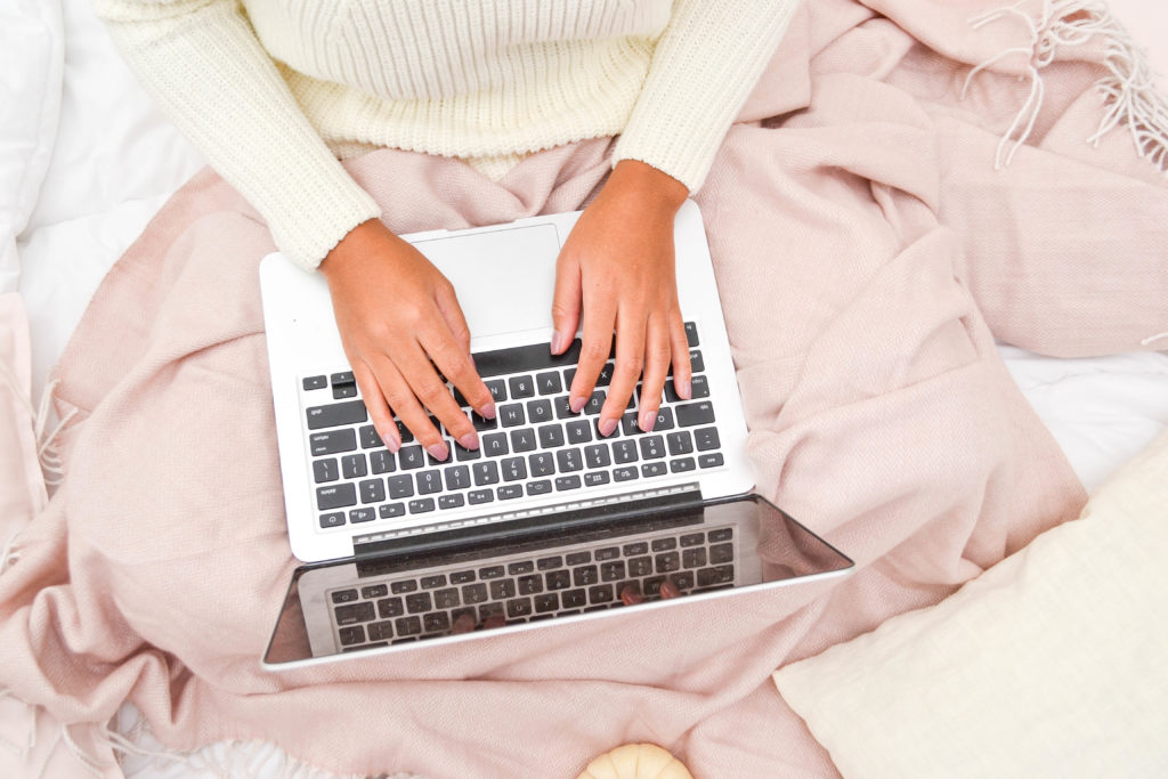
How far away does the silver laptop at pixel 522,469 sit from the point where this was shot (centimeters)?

99.1 centimeters.

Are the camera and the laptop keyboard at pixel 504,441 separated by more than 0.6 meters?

Yes.

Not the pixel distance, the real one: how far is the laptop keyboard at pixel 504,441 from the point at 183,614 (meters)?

0.243 meters.

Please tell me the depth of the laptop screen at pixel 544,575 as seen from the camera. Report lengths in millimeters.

923 millimeters.

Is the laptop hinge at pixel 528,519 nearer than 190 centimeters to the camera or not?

Yes.

